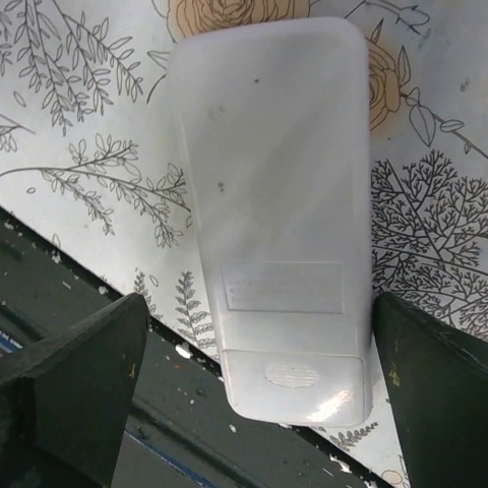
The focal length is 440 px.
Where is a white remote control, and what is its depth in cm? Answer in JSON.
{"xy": [268, 83], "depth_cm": 11.3}
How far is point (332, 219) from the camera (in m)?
0.124
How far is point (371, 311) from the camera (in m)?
0.141
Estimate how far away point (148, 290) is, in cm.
17.4
